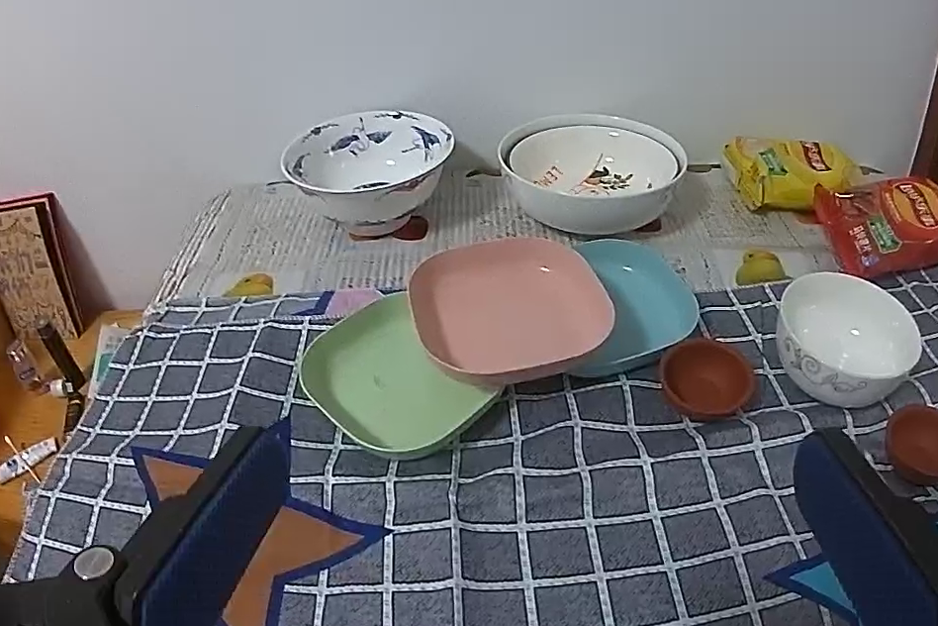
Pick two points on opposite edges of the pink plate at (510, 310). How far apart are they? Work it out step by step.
Physical span ≈ 14.3 cm
Edge pixels: (417, 328), (604, 290)
Span in the image = sqrt((604 - 417)^2 + (328 - 290)^2) = 191 px
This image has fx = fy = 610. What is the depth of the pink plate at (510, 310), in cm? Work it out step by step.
Depth = focal length * physical span / span in the image = 610 * 14.3 / 191 = 45.7 cm
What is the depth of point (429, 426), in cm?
41.7
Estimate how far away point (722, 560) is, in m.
0.33
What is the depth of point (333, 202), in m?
0.55
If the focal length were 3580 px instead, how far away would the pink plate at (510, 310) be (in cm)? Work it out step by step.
Depth = focal length * physical span / span in the image = 3580 * 14.3 / 191 = 268.0 cm
